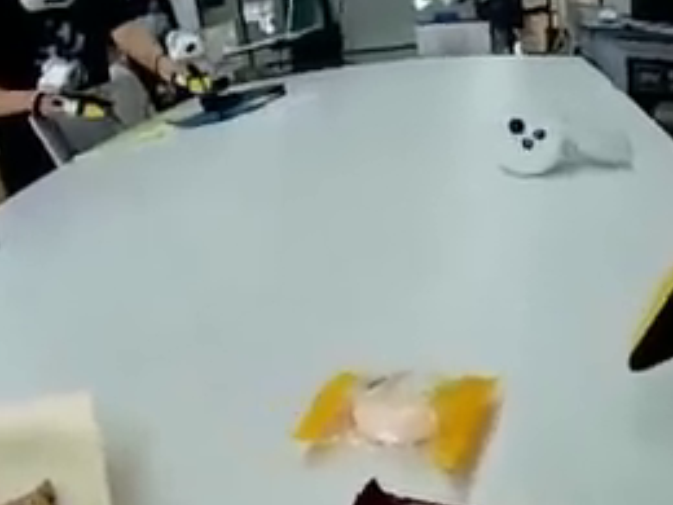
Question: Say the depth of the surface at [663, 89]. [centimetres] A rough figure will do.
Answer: 230

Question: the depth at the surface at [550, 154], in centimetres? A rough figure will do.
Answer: 45

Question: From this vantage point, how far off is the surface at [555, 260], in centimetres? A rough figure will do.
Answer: 31

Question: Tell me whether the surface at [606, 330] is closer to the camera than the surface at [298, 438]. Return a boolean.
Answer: false

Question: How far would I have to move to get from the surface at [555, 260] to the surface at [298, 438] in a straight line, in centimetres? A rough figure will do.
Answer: 20

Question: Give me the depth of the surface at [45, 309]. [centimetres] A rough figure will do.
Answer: 41

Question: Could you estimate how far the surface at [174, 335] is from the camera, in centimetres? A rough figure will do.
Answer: 32

